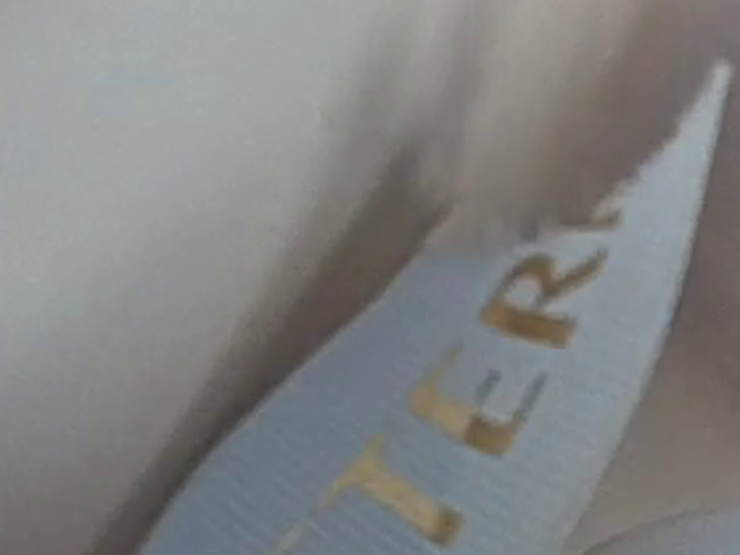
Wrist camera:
What depth does the camera see the surface at (136, 120) at?
A. 103 millimeters
B. 63 millimeters
-> A
Compute the depth of the surface at (212, 392) in camera coordinates.
A. 32 millimeters
B. 106 millimeters
C. 59 millimeters
D. 192 millimeters
-> B
how far away is the surface at (93, 445) from the camera in this shot
A. 100 millimeters
B. 70 millimeters
-> A
